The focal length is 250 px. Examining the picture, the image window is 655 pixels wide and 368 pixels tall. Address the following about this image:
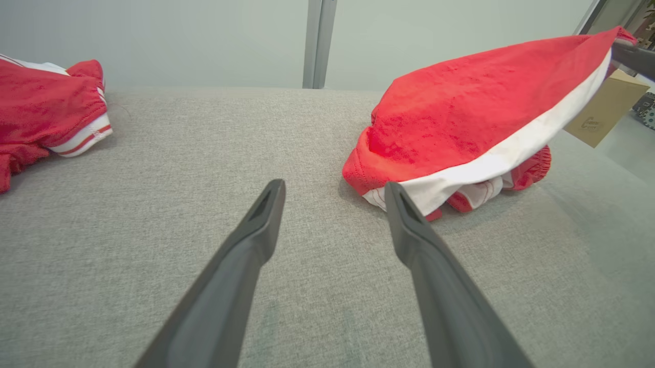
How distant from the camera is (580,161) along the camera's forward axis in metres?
0.365

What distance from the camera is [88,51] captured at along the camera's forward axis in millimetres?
487

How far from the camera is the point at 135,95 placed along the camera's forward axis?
30.9 centimetres

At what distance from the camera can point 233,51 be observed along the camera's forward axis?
1.897 ft

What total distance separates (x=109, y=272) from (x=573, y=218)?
0.411 m

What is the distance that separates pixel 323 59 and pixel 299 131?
18.27 inches

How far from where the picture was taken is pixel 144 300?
13.7cm

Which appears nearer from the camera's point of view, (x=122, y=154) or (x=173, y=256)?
(x=173, y=256)

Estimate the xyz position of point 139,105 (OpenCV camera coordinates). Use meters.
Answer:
(-0.217, -0.083, 0.285)

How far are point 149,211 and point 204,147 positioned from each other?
0.266ft

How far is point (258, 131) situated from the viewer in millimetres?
271

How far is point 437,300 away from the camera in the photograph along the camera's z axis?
62 mm

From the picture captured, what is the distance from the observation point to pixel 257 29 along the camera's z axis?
22.28 inches

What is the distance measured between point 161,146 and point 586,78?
1.225ft

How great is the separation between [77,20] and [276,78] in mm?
407

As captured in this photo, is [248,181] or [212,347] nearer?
[212,347]

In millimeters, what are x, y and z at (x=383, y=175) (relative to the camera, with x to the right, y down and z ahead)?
(45, -1, 196)

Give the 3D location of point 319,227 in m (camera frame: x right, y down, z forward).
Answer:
(-0.005, 0.039, 0.190)

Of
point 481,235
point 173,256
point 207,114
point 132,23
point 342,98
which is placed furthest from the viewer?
point 132,23

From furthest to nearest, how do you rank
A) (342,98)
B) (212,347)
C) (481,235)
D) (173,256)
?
(342,98)
(481,235)
(173,256)
(212,347)

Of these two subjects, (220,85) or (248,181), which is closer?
(248,181)

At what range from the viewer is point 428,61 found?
0.758 meters

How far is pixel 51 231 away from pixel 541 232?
0.392 metres
